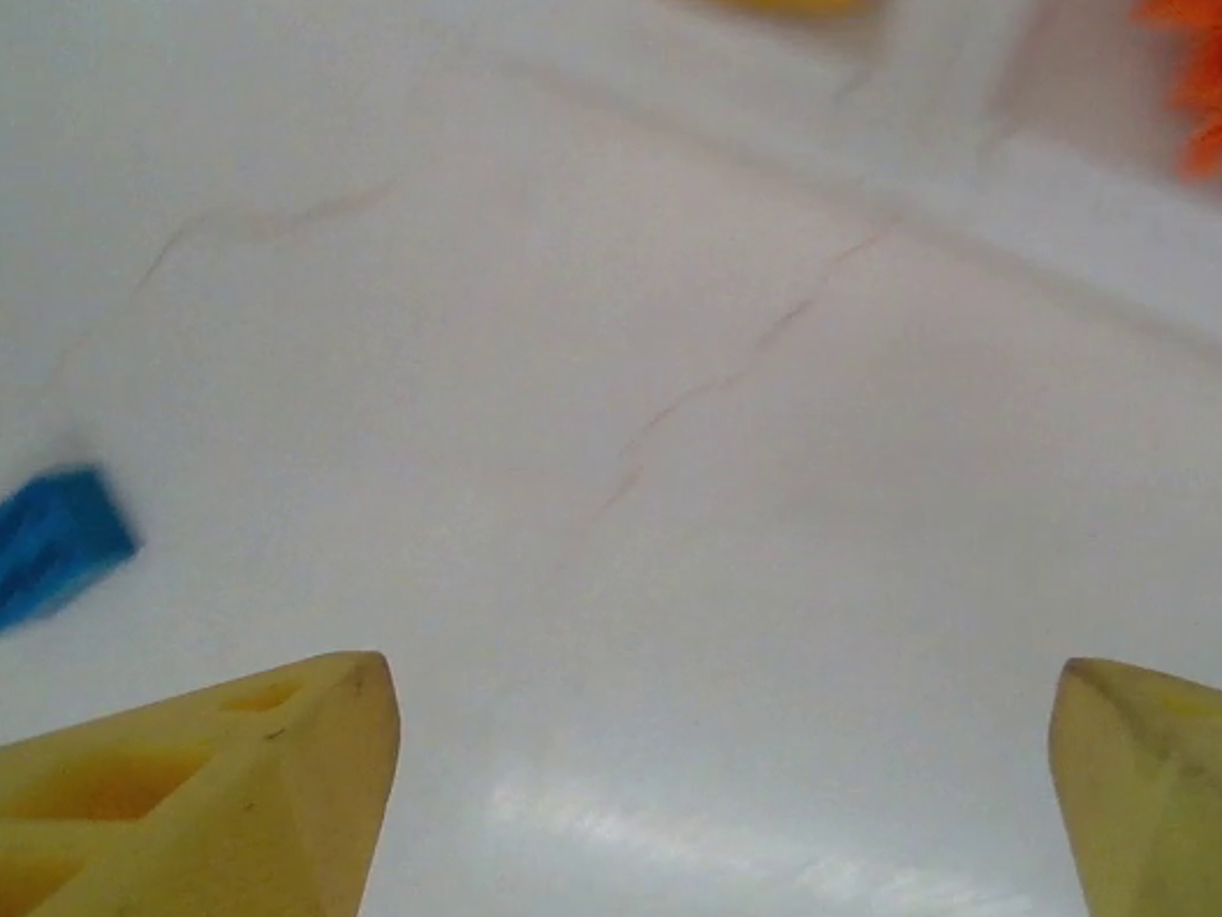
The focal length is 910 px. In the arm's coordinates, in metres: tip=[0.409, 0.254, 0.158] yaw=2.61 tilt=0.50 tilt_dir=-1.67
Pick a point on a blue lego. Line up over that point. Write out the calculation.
Blue lego: pixel (56, 536)
Where the gripper would land: (844, 501)
Gap right in the picture ≈ -0.229 m
Gap up in the picture ≈ -0.019 m
Picture right, in the arm's axes = (cos(yaw), sin(yaw)) = (cos(2.61), sin(2.61)) = (-0.862, 0.507)
Picture up, in the arm's axes = (-sin(yaw), cos(yaw)) = (-0.507, -0.862)
Move = gap right × picture right + gap up × picture up = -0.229 × (-0.862, 0.507) + (-0.019) × (-0.507, -0.862) = (0.207, -0.100) m
Target = tip + move = (0.409, 0.254) + (0.207, -0.100) = (0.616, 0.154) m
Distance to move = √(0.207² + (-0.100)²) = 0.230 m
Lined up to begin with (within 0.02 m)? 0.230 ≥ 0.02, so no
